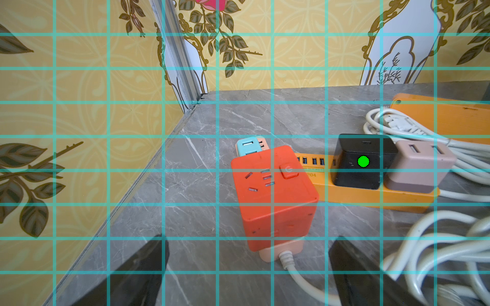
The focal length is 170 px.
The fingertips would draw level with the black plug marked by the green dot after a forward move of 3.2 inches.
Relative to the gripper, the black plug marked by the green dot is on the right.
